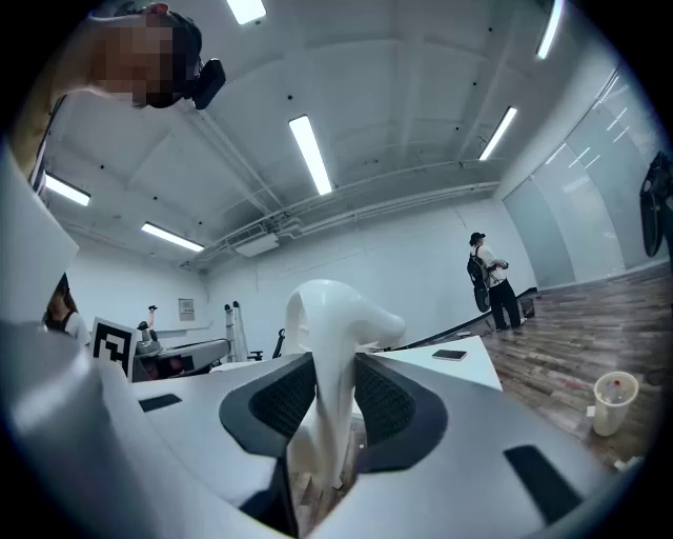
[request] What's the camera's distance to the spot at pixel (373,207)? [meters]
[reply] It's roughly 2.9 m from the lens.
[request] The spot at pixel (217,214) — depth? [meters]
[reply] The depth is 2.6 m.
[request] 1 m: is the spot at pixel (322,142) farther than that from the camera? Answer yes or no.
[reply] Yes.
[request] Guess how far the spot at pixel (278,306) is from the lens. [meters]
[reply] The spot at pixel (278,306) sits about 3.4 m away.
[request] quick q: the spot at pixel (392,223) under 2 m from the cam? Answer yes or no.
[reply] No.
[request] which one closer to camera, the spot at pixel (267,184) or the spot at pixel (298,245)?
[reply] The nearer one is the spot at pixel (267,184).
